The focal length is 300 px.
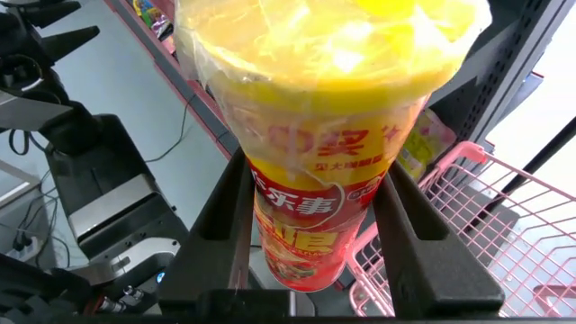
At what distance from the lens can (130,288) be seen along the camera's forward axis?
419 mm

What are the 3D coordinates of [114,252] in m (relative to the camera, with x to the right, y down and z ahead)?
(-0.266, 0.140, 0.454)

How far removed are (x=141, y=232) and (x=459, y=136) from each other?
60.8 cm

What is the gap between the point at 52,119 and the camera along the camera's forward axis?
466mm

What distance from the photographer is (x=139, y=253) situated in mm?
444

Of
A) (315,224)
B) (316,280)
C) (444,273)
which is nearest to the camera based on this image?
(444,273)

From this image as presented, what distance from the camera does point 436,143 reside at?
1.889ft

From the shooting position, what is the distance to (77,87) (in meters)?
1.996

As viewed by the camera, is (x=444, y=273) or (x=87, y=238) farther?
(x=87, y=238)

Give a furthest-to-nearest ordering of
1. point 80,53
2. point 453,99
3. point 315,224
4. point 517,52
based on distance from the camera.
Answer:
1. point 80,53
2. point 453,99
3. point 517,52
4. point 315,224

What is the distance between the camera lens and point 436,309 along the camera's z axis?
67 millimetres

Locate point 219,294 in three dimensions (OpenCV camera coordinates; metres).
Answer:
(-0.014, 0.028, 0.063)

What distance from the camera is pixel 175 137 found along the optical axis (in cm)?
159.6

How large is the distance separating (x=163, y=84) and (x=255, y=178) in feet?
6.322

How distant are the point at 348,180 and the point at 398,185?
2.9 cm

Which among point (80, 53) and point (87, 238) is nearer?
point (87, 238)

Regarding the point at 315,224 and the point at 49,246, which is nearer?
the point at 315,224

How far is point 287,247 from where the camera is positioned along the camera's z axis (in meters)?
0.124

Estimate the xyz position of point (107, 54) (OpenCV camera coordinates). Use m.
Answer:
(-1.284, -0.775, 2.099)

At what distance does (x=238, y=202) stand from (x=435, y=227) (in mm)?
60

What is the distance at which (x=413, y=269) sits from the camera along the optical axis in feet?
0.252

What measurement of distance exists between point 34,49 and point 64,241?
1.435 m

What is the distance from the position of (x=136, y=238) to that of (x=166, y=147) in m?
1.197
